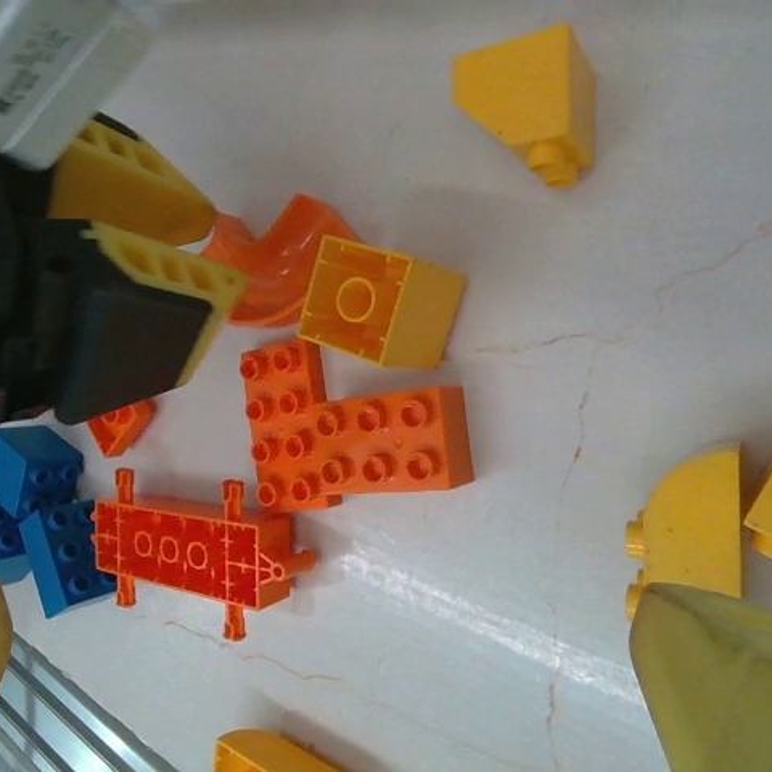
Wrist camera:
Would the blocky yellow-orange brick at [381, 306] have a bigger row number than the yellow brick at [528, 87] in an image array where row 0 is the top?
Answer:
yes
If the image is read out row by row starting from the top, is the blocky yellow-orange brick at [381, 306] reached before the yellow brick at [528, 87]?
Answer:
no
After spinning the image a half circle, would the yellow brick at [528, 87] lie right or left of centre?
Answer:
left
If a push sent the blocky yellow-orange brick at [381, 306] sliding toward the yellow brick at [528, 87], which direction would it head from the camera's viewpoint, right or left?
Answer:
right
